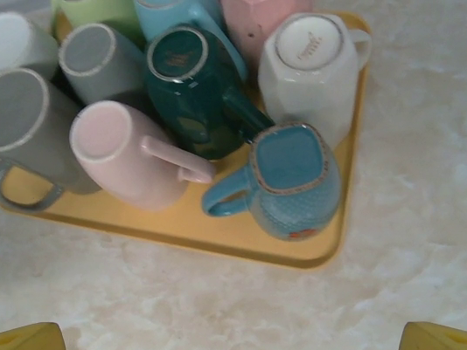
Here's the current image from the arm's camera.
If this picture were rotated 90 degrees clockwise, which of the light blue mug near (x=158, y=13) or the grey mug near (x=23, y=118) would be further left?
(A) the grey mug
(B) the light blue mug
A
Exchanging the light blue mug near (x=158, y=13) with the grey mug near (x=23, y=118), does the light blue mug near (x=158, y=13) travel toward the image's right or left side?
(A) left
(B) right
A
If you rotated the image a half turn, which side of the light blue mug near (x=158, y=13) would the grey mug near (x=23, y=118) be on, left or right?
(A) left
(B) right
B
